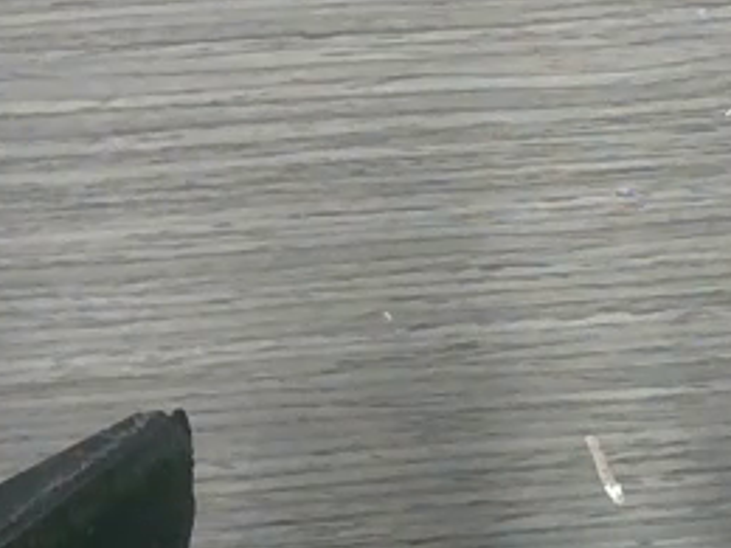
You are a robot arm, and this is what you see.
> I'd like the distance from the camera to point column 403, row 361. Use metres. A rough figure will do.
approx. 0.18 m
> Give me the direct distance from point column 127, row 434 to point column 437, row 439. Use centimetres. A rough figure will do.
approx. 5 cm
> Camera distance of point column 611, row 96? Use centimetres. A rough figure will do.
approx. 19 cm
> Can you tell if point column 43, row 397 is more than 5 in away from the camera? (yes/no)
yes
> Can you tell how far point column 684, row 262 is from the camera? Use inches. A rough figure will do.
approx. 7 in
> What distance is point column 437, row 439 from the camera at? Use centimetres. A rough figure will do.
approx. 18 cm
